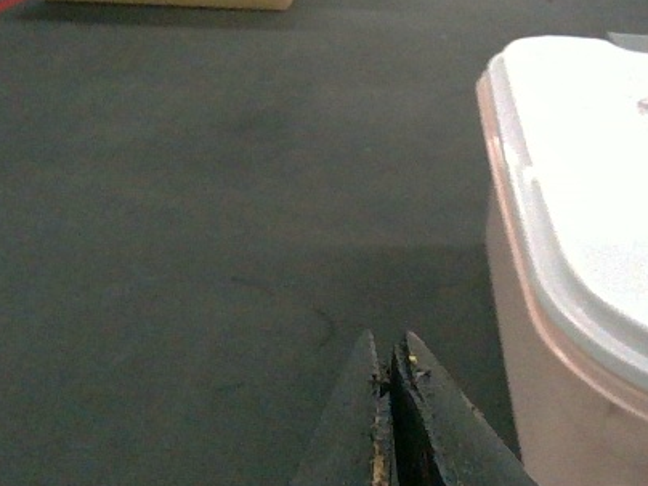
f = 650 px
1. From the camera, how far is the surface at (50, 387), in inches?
The depth is 16 inches.
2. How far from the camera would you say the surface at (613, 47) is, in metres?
Roughly 0.43 metres.
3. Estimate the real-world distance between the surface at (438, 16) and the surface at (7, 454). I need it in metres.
Around 0.99 metres.
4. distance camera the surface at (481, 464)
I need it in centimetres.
It's roughly 7 centimetres from the lens.
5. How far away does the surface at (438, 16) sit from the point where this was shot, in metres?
Looks like 1.11 metres.
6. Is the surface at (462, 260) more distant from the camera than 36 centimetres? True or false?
true
